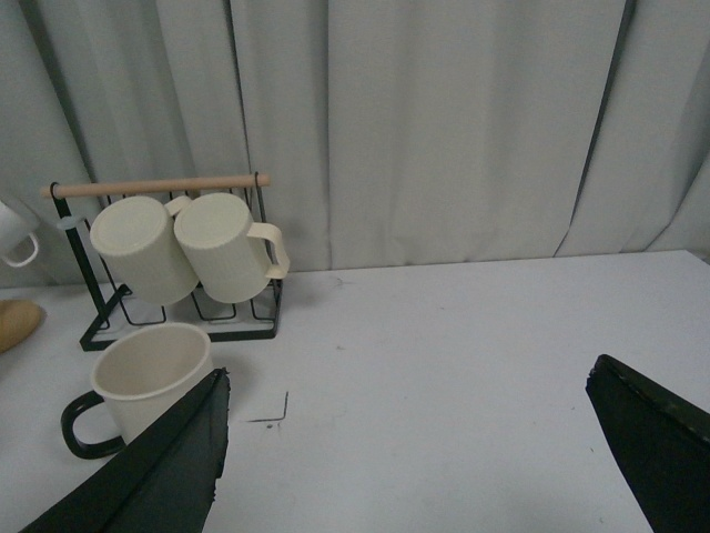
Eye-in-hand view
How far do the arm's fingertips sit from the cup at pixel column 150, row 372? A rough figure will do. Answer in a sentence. Distance from the claw tips to the cup at pixel column 150, row 372 is estimated at 37 centimetres.
